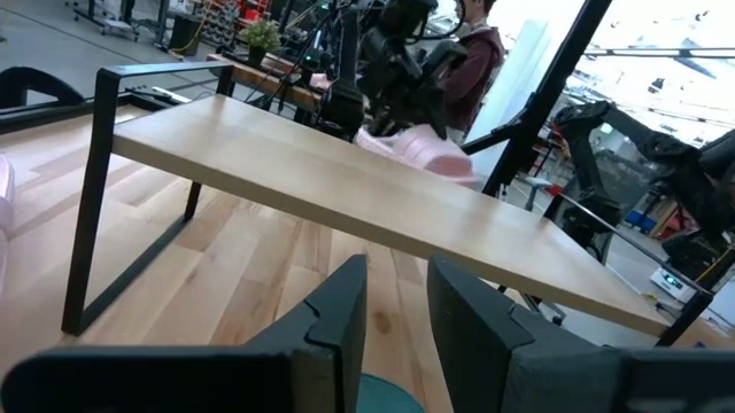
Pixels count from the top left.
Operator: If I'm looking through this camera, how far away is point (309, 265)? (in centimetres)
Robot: Approximately 44.4 centimetres.
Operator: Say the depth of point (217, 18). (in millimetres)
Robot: I'd say 5002 millimetres.
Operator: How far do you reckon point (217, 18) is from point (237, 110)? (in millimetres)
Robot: approx 5630 millimetres
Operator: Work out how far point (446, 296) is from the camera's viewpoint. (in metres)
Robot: I'd say 0.085 metres.
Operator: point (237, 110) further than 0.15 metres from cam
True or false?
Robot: True.
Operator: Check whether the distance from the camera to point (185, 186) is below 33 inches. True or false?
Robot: True.
